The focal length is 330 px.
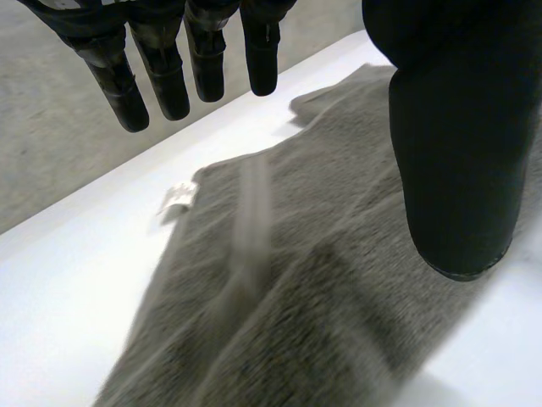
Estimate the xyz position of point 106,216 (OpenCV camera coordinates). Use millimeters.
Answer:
(-246, 15, 492)

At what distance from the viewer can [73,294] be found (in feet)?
1.22

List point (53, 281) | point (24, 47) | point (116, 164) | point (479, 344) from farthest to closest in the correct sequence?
point (116, 164), point (24, 47), point (53, 281), point (479, 344)

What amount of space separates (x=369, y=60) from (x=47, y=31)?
619 mm

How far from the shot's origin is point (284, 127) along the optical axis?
0.60 meters

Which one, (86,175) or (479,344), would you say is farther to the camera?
(86,175)

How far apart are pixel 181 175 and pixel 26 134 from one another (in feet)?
0.92

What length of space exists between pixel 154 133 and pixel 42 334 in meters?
0.45

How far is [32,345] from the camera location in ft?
1.06

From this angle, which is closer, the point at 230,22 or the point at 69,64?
the point at 69,64

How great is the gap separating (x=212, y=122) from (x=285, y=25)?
0.33 m

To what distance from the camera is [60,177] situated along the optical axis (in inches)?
23.84

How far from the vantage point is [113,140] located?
64.4 cm

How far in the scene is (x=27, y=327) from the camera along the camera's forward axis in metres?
0.34

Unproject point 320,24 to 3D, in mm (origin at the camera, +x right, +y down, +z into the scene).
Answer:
(129, -483, 875)

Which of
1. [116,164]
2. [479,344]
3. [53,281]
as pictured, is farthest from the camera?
[116,164]

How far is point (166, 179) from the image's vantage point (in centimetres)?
54.7

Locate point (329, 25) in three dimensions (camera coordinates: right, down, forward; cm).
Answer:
(15.4, -48.7, 89.2)

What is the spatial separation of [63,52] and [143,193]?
0.29 metres

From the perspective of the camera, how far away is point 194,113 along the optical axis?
0.73 m

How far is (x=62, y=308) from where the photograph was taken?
0.35 meters

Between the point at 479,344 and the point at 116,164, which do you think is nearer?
the point at 479,344

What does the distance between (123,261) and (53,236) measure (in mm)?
171
